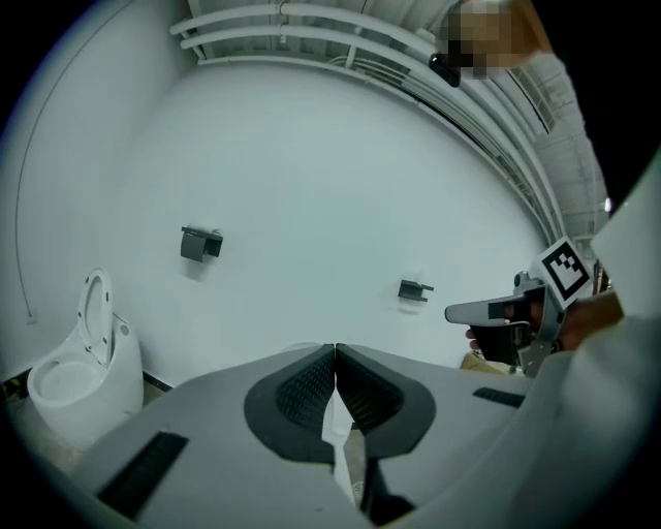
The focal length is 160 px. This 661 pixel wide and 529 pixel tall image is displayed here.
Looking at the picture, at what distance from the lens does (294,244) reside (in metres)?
0.716

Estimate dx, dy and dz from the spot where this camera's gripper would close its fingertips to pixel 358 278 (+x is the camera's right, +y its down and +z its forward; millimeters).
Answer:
(124, 6, 671)

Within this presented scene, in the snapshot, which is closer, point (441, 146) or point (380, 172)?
point (380, 172)

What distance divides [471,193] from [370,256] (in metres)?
1.090

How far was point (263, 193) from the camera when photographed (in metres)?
0.678

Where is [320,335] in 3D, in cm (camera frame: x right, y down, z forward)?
(-6.1, 34.8, 75.2)

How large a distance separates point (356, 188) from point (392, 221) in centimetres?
26.5

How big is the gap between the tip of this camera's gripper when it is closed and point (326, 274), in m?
0.641

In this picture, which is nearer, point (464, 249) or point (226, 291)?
point (226, 291)

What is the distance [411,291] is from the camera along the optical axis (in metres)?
0.833

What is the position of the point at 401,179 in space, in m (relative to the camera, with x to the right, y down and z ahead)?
(0.406, -0.520, 0.815)

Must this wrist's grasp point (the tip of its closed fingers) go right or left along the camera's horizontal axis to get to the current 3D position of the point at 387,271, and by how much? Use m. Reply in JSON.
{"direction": "right", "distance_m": 0.287}

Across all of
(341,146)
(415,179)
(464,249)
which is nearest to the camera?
(341,146)

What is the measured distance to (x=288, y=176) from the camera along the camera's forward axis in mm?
697

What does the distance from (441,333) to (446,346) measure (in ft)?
0.503

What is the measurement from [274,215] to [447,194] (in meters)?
1.128

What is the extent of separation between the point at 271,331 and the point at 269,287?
21.7 centimetres

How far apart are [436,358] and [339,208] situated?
1.197m

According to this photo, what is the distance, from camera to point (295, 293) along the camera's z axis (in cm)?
72.5

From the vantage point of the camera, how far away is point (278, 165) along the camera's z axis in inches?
26.93

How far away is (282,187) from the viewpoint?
2.277ft

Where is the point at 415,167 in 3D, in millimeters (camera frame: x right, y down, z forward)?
(531, -635, 837)

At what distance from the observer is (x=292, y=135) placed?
689 mm

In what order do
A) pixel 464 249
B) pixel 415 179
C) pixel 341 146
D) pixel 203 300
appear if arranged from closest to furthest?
pixel 203 300 → pixel 341 146 → pixel 415 179 → pixel 464 249

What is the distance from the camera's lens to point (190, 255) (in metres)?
0.535

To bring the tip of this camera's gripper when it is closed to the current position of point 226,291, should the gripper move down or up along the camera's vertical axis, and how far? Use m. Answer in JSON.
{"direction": "down", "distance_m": 0.068}
